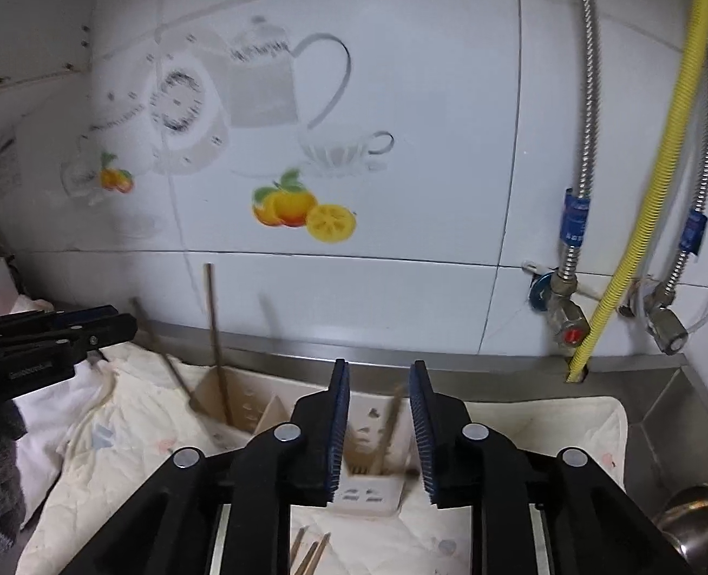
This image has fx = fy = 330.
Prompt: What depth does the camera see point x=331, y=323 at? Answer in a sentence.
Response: I'd say 35.9cm.

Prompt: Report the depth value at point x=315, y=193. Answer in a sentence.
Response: I'd estimate 28.6cm.

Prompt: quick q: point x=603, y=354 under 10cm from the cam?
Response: No

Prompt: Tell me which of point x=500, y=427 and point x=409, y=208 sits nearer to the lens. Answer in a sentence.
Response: That would be point x=409, y=208.

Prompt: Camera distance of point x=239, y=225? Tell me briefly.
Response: 31.6cm from the camera.

